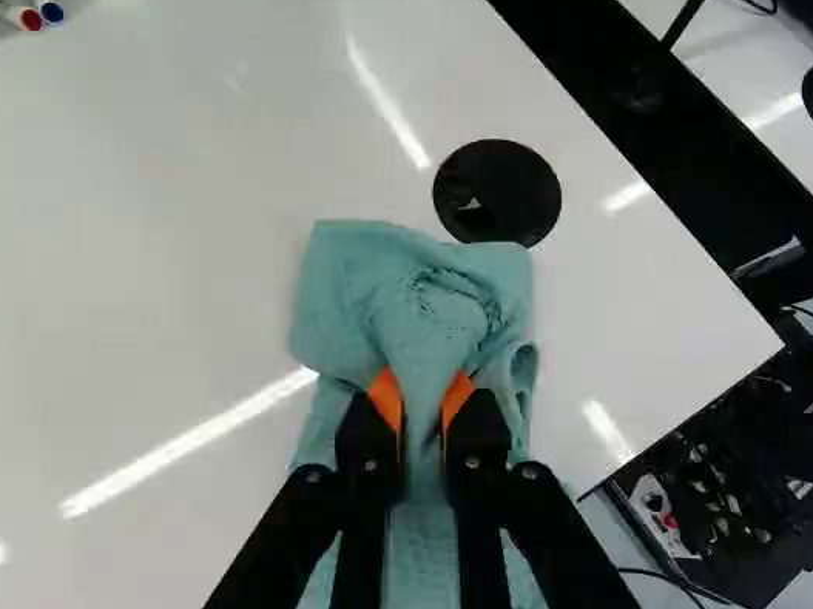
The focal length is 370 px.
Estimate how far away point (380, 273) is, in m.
0.194
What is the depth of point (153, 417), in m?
0.218
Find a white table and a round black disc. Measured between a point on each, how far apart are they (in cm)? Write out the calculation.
White table: at (131, 287), depth ≈ 23.8 cm
Round black disc: at (497, 191), depth ≈ 25.8 cm
Difference across the image ≈ 25.1 cm
Depth difference = 25.8 − 23.8 = 2.0 cm
Straight-line distance = √(difference across the image² + depth difference²) = √(25.1² + 2.0²) = 25.2 cm
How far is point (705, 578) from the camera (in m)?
0.754
